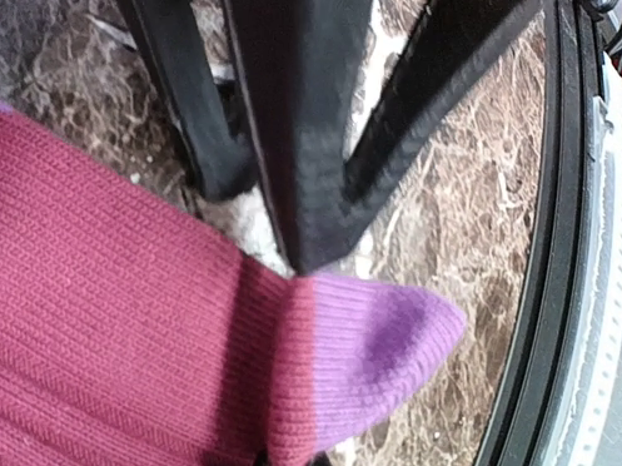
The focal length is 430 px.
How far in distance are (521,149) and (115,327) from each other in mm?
175

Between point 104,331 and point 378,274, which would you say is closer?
point 104,331

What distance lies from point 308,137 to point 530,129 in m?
0.17

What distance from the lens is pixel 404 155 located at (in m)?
0.07

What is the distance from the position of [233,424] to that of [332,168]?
0.06 metres

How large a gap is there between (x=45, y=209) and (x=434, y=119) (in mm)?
74

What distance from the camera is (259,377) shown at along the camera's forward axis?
0.305ft

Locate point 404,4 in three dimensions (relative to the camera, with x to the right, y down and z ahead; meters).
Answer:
(0.038, -0.089, 0.149)

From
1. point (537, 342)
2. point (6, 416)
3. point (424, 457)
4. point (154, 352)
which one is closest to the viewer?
point (6, 416)

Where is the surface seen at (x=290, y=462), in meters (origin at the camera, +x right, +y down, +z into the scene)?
(-0.003, 0.044, 0.074)

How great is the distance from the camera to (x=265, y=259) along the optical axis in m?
0.11

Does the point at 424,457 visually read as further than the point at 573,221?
No

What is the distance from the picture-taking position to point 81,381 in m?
0.07

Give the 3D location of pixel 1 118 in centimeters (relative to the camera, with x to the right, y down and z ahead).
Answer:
(-6.3, -2.4, 7.0)

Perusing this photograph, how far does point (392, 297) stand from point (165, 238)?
0.05m

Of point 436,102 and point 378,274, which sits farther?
point 378,274

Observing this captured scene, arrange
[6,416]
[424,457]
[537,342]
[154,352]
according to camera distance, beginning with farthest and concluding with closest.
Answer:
[537,342]
[424,457]
[154,352]
[6,416]

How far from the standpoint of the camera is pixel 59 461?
6.5cm

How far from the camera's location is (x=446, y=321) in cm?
8.9

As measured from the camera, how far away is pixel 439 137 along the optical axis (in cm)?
14.8

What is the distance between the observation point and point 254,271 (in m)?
0.10

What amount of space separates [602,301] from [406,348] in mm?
185

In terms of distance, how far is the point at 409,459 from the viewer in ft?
0.42
